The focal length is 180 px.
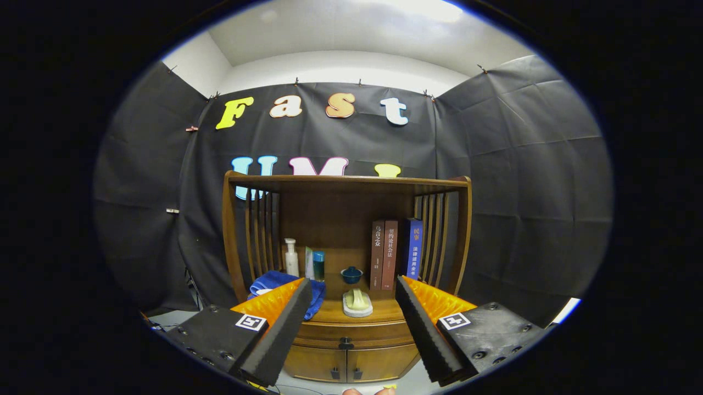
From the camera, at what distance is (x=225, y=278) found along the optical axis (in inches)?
36.05

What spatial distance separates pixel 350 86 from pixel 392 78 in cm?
44.5

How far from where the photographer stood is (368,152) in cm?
106.5

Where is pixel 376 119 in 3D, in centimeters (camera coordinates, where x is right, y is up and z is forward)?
(13.9, 66.2, 109.5)

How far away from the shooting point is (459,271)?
1.147 feet

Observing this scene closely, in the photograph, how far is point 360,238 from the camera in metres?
0.674

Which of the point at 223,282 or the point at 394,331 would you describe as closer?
the point at 394,331

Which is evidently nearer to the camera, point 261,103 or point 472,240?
point 472,240

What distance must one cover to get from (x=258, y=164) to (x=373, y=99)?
3.136 ft

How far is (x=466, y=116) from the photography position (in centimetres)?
90.7

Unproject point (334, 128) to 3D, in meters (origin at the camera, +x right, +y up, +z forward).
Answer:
(-0.139, 0.560, 1.048)

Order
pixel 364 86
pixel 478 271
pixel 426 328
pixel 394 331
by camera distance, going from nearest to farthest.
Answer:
pixel 426 328, pixel 394 331, pixel 478 271, pixel 364 86

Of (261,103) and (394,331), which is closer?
(394,331)

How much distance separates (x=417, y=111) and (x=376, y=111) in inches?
13.30

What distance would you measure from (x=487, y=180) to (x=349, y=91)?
1.169 m

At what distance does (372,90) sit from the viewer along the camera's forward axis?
3.709 feet

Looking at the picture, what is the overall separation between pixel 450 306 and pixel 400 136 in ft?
3.975

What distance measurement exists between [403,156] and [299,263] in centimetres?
93.5

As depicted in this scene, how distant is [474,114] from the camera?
83.6cm

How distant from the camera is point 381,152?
107.8 cm

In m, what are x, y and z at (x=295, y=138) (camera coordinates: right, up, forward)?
(-0.372, 0.469, 1.001)

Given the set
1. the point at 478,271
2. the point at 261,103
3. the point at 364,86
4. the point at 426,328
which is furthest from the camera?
the point at 364,86

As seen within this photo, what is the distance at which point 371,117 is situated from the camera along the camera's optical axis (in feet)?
3.584
